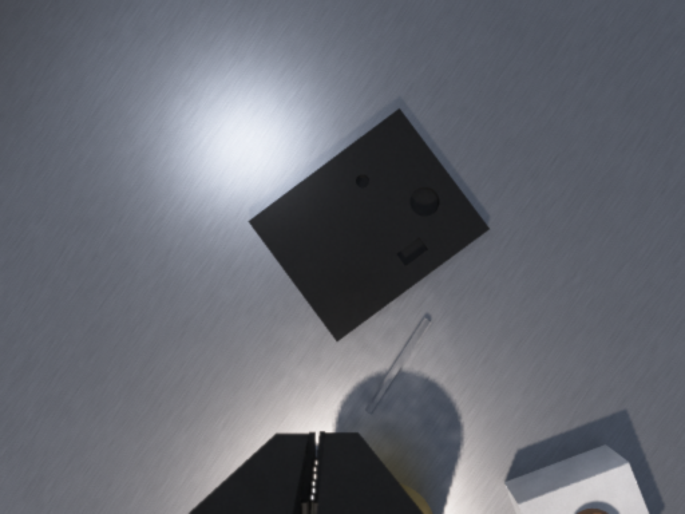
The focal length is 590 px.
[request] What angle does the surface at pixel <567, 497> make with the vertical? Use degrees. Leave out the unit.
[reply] 90
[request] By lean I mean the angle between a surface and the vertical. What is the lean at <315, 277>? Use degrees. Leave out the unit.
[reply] 90
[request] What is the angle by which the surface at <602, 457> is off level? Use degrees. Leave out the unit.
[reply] 90
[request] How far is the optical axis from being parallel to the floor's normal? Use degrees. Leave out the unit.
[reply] 2
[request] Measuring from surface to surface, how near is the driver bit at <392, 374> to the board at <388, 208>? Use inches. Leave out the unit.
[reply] 0.9
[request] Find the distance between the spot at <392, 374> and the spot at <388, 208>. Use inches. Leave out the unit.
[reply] 4.4
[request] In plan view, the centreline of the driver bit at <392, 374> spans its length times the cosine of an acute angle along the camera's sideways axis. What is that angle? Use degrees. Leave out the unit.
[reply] 57
